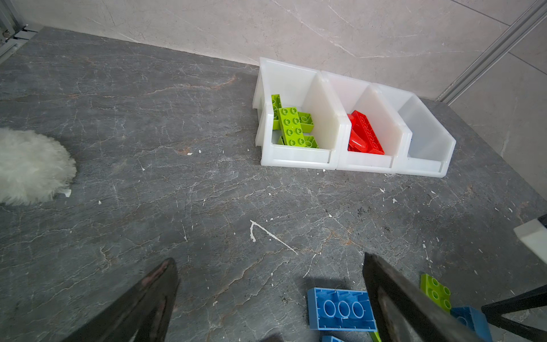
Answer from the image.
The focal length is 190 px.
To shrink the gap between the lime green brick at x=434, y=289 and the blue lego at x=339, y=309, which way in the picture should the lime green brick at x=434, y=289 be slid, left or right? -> left
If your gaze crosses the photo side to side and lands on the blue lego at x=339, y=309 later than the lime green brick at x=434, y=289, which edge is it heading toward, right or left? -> left
